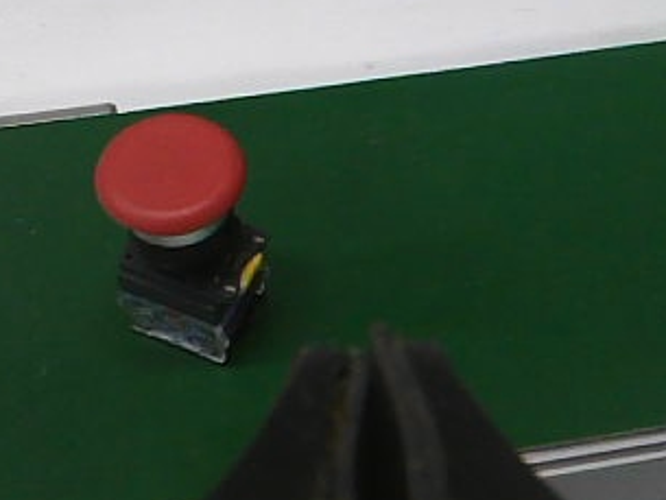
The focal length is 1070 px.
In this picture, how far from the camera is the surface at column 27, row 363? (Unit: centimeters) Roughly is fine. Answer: 33 centimeters.
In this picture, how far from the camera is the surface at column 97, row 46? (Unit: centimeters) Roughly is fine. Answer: 49 centimeters.
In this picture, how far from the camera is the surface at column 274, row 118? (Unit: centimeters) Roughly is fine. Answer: 38 centimeters.
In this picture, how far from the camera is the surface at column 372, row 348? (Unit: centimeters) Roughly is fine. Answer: 12 centimeters.
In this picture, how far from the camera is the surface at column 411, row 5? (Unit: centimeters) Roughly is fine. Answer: 50 centimeters.
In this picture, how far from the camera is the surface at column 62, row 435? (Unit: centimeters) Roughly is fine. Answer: 32 centimeters.
